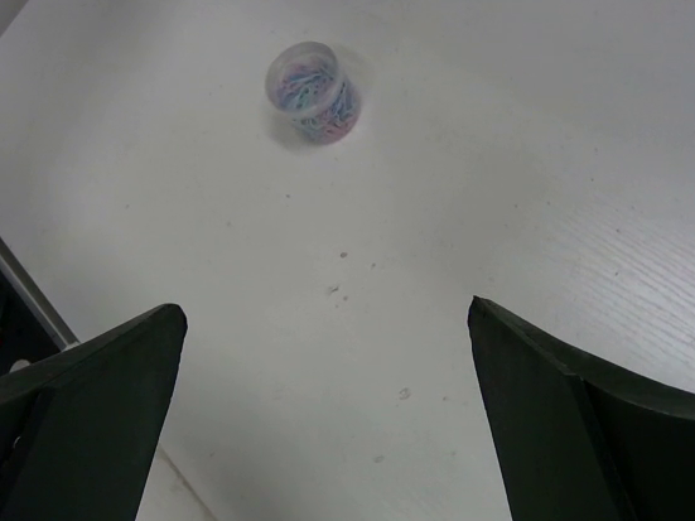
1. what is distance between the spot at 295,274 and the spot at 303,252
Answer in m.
0.017 m.
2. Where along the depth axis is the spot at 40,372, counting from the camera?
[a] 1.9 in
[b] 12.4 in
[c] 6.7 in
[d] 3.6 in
[d]
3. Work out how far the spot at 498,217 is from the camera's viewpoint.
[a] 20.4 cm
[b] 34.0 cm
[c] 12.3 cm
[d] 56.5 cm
[b]
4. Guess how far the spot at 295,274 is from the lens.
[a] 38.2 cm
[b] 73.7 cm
[a]
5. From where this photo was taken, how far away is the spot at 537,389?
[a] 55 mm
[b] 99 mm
[b]
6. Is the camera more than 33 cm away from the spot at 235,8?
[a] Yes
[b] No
[a]
